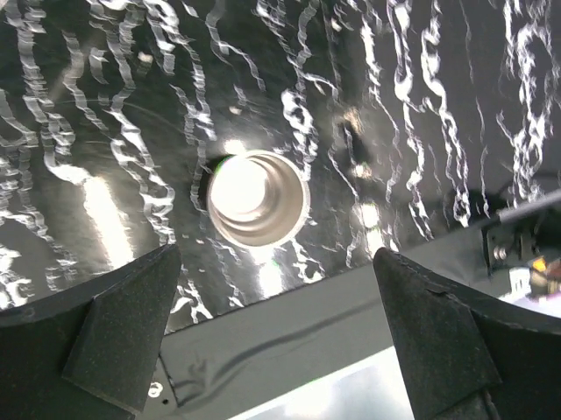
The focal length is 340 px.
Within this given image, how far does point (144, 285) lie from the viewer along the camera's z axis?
11.0cm

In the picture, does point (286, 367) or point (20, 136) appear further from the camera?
point (286, 367)

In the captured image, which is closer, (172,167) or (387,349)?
(172,167)

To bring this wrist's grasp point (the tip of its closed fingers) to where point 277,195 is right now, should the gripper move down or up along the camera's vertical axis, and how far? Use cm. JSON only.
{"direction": "up", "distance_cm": 3.7}

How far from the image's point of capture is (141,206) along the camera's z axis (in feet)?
1.048

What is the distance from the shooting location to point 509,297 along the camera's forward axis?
18.45 inches

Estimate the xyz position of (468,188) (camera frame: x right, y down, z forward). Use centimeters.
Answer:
(23.3, -3.1, 42.3)

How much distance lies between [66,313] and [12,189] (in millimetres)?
286

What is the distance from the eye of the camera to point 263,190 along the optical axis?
1.149ft

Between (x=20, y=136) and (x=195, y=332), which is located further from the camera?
(x=195, y=332)

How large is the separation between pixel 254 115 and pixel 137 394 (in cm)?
27.7

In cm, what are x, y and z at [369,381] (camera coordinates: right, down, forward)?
(10.9, 21.0, 42.1)

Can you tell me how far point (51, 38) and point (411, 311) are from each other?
338 millimetres

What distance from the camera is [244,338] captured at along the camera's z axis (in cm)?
36.6

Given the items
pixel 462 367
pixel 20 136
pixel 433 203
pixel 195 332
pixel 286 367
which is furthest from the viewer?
pixel 433 203

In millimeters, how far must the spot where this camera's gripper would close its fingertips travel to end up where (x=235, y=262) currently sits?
212

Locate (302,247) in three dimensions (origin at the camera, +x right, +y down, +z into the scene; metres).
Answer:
(0.023, 0.037, 0.372)

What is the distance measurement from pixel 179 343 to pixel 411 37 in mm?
410

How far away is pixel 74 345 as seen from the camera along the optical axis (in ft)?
0.241

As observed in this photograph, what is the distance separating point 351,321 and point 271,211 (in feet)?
0.552

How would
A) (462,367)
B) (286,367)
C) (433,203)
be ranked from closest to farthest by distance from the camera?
(462,367) < (286,367) < (433,203)

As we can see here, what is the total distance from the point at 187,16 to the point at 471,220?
0.397m

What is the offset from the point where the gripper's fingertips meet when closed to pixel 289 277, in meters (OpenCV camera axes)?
(0.011, 0.051, 0.224)

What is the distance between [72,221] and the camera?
1.000 ft

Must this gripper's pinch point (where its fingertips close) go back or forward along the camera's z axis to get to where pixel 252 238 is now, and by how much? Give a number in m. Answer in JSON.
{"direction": "forward", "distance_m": 0.151}

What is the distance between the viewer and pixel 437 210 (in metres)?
0.415

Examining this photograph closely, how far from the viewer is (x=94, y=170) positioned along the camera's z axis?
30.4 cm
